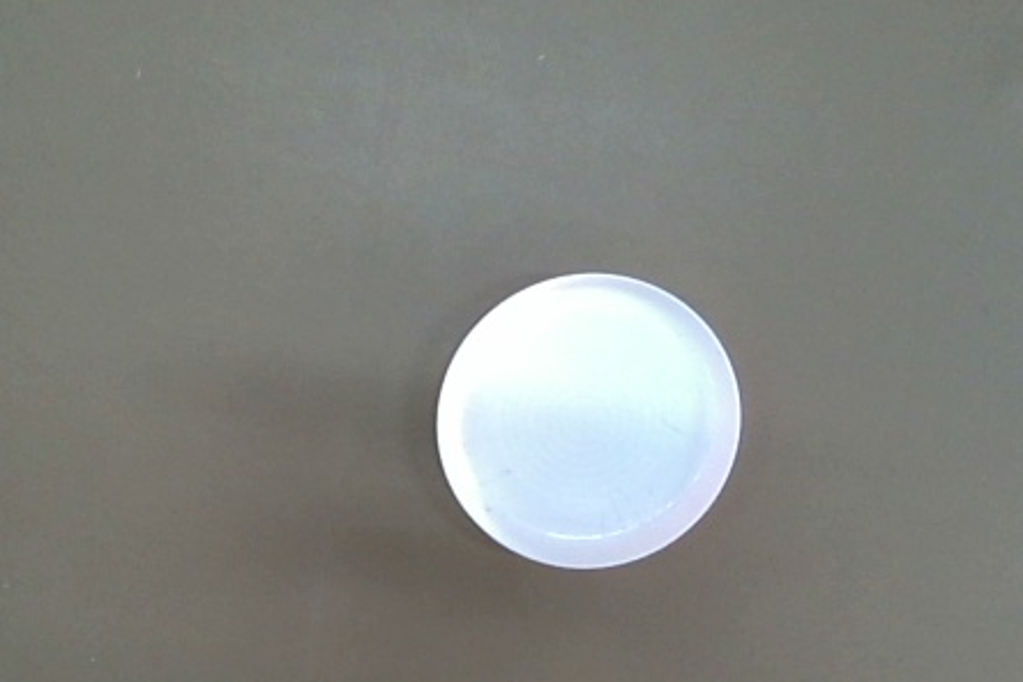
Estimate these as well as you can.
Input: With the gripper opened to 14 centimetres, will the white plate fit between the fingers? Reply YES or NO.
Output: NO.
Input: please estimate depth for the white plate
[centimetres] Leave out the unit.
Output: 56.3
